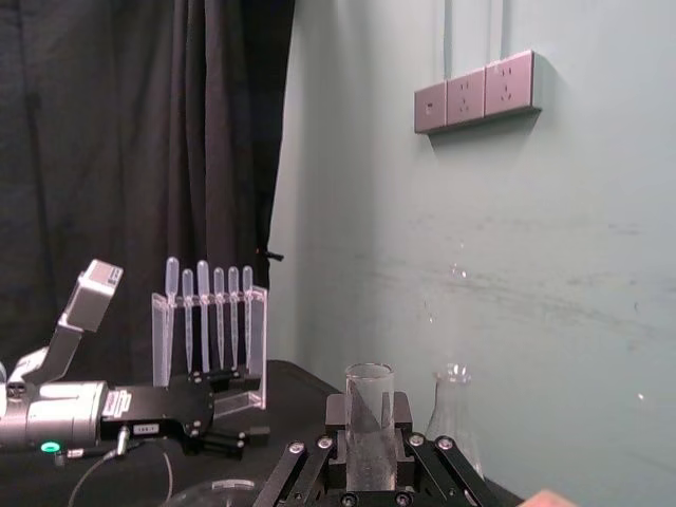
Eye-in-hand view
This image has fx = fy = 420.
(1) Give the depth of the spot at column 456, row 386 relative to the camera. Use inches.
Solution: That's 16.2 inches.
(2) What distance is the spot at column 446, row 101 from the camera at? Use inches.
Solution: Estimated at 32.1 inches.
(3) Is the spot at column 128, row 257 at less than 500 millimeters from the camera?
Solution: no
